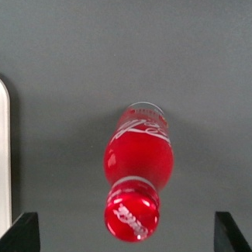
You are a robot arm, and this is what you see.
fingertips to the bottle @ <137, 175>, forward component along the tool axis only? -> Looks like 2.2 centimetres.
